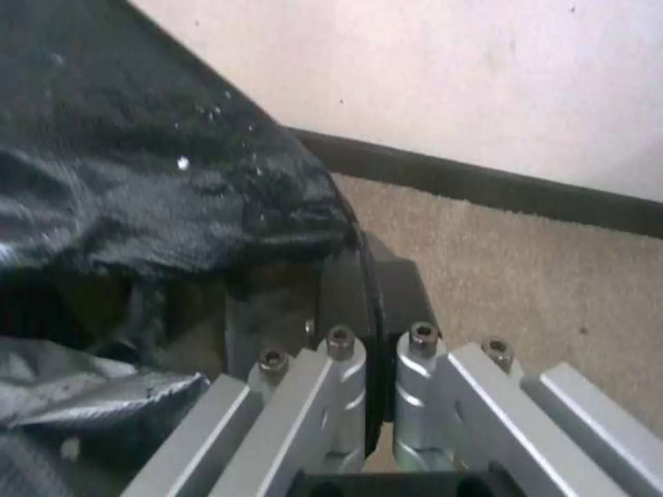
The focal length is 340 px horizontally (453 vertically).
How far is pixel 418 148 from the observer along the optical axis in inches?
20.72

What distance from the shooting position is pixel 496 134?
48.5 centimetres

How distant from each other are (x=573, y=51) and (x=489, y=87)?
0.09 metres

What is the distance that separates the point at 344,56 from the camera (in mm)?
443

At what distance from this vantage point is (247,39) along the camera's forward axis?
17.61 inches

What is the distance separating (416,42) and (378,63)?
0.176ft

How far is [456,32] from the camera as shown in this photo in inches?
15.64

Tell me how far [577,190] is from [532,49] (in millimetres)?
209

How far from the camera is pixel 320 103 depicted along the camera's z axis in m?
0.50

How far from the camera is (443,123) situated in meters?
0.49

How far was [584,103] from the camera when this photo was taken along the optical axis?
1.406 feet

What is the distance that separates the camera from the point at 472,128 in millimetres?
486

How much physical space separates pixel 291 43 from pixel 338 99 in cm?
8.9

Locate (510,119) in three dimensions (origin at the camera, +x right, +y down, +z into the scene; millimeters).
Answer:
(249, -138, 465)

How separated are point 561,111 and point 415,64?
20.3cm

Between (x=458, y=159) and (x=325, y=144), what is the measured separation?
212mm

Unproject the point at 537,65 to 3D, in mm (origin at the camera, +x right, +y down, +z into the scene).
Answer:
(251, -170, 406)

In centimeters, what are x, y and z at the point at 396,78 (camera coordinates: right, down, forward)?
(8.5, -17.5, 45.2)
